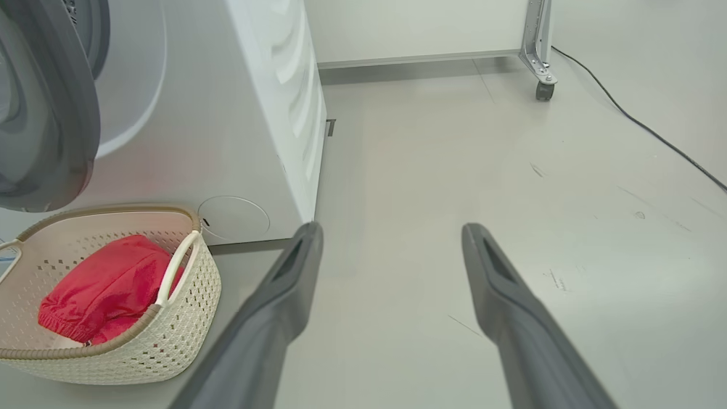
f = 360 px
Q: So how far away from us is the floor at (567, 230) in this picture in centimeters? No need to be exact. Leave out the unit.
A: 61
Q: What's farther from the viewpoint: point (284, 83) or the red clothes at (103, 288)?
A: point (284, 83)
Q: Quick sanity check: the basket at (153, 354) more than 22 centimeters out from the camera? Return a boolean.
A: True
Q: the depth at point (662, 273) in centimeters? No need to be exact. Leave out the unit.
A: 52
